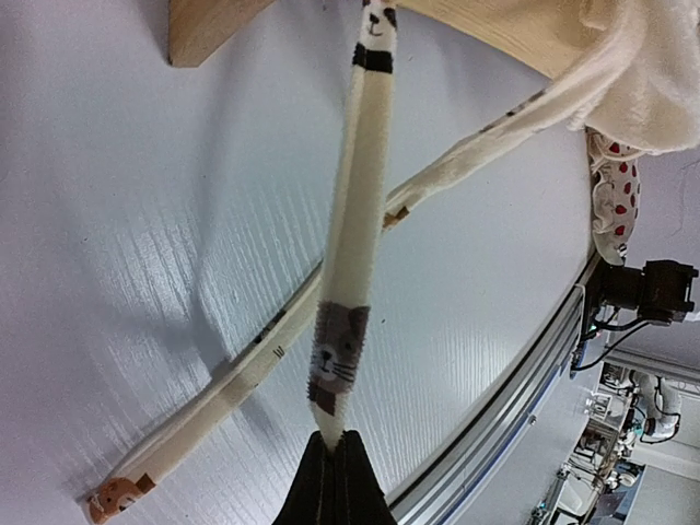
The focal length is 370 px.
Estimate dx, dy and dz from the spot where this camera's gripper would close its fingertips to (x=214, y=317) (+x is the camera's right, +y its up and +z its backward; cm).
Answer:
(-4.1, 3.2, -2.5)

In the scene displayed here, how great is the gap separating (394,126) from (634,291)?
18.86 inches

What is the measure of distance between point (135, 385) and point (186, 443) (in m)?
0.031

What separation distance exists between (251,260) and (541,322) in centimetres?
32.5

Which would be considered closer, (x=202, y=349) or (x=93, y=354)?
(x=93, y=354)

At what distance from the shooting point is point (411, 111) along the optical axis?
166 mm

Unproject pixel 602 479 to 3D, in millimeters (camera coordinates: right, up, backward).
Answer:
(1892, -1606, -1874)

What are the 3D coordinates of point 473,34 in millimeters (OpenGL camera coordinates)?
(45, 75, -105)

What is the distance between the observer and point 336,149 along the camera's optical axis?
0.462 ft

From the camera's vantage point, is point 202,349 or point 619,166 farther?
point 619,166

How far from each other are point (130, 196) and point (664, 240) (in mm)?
783

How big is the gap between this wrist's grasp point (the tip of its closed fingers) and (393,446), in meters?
0.124

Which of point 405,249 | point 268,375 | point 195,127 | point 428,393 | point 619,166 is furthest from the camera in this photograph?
point 619,166

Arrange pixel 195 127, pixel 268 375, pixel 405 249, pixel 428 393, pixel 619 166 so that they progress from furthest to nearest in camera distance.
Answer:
pixel 619 166
pixel 428 393
pixel 405 249
pixel 268 375
pixel 195 127

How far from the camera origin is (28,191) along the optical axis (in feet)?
0.247

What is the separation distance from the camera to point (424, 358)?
0.662 feet

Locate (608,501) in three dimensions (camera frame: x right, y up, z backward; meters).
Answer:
(1.897, -1.725, -1.738)

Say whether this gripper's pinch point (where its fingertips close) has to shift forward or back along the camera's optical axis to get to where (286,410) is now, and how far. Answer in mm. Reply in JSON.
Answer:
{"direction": "forward", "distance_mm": 50}

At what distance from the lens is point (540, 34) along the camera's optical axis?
0.101 meters

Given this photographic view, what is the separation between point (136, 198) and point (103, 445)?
0.082m

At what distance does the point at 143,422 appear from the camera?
105 millimetres

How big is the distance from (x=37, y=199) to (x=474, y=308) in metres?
0.234

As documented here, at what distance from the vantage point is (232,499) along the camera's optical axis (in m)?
0.131

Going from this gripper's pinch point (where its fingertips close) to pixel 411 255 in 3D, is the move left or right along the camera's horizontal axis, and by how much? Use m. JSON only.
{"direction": "right", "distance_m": 0.036}

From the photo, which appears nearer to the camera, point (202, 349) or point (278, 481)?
point (202, 349)

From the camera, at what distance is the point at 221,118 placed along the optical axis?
0.360ft

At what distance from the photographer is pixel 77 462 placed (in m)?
0.089
